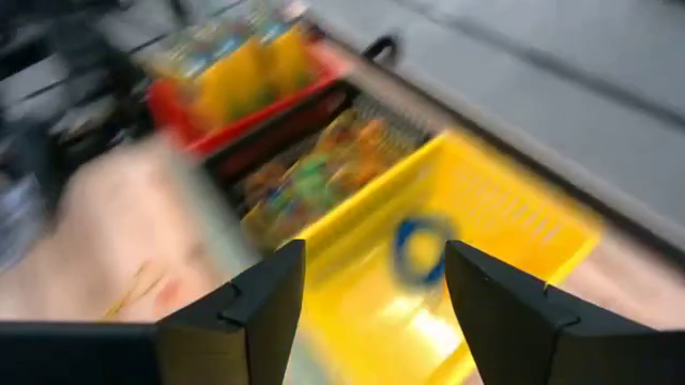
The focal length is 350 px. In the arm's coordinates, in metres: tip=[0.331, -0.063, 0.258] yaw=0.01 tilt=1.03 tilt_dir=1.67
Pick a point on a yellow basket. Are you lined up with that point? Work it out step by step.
Yellow basket: pixel (381, 326)
Going straight down, the gripper lands at: (391, 357)
Error right in the picture ≈ -0.006 m
Error up in the picture ≈ 0.019 m
Picture right, in the arm's axes = (cos(yaw), sin(yaw)) = (cos(0.01), sin(0.01)) = (1.000, 0.010)
Picture up, in the arm's axes = (-sin(yaw), cos(yaw)) = (-0.010, 1.000)
Move = error right × picture right + error up × picture up = -0.006 × (1.000, 0.010) + 0.019 × (-0.010, 1.000) = (-0.006, 0.019) m
Target = tip + move = (0.331, -0.063) + (-0.006, 0.019) = (0.325, -0.044) m
Distance to move = √((-0.006)² + 0.019²) = 0.01992 m
Lined up (within 0.02 m)? 0.01992 < 0.02, so yes
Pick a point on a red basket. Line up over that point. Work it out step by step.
Red basket: pixel (169, 110)
Going straight down, the gripper lands at: (391, 357)
Error right in the picture ≈ -0.180 m
Error up in the picture ≈ 0.197 m
Picture right, in the arm's axes = (cos(yaw), sin(yaw)) = (cos(0.01), sin(0.01)) = (1.000, 0.010)
Picture up, in the arm's axes = (-sin(yaw), cos(yaw)) = (-0.010, 1.000)
Move = error right × picture right + error up × picture up = -0.180 × (1.000, 0.010) + 0.197 × (-0.010, 1.000) = (-0.182, 0.195) m
Target = tip + move = (0.331, -0.063) + (-0.182, 0.195) = (0.149, 0.132) m
Distance to move = √((-0.182)² + 0.195²) = 0.267 m
Lined up before moving (within 0.02 m)? 0.267 ≥ 0.02, so no
